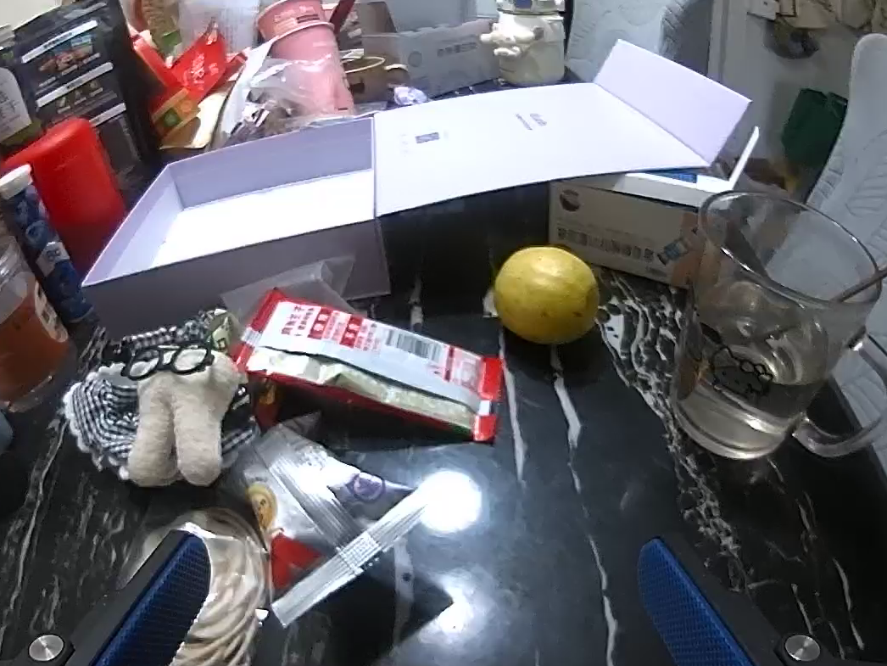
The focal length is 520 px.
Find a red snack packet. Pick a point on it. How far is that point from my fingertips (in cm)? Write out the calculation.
Where the fingertips would meet: pixel (429, 524), depth ≈ 12.9 cm
Red snack packet: pixel (368, 379), depth ≈ 25.7 cm
Forward = object depth - fingertip depth = 25.7 - 12.9 = 12.8 cm
Right of the fingertips ≈ -2.9 cm
Down from the fingertips ≈ -3.7 cm
Total distance = sqrt(forward^2 + right^2 + down^2) = sqrt(12.8^2 + (-2.9)^2 + (-3.7)^2) = 13.6 cm
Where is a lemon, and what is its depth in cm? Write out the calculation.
Location: (546, 294)
Edge pixels: (504, 261), (588, 333)
Apparent size = sqrt((588 - 504)^2 + (333 - 261)^2) = 111 px
Physical size ≈ 6.0 cm
Depth = focal length * physical size / apparent size = 520 * 6.0 / 111 = 28.1 cm
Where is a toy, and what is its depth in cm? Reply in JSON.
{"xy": [177, 422], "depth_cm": 20.2}
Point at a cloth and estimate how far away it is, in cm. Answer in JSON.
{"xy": [97, 409], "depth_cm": 24.7}
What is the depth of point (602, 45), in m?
0.697
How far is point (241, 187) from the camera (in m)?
0.493
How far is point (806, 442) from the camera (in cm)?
19.9
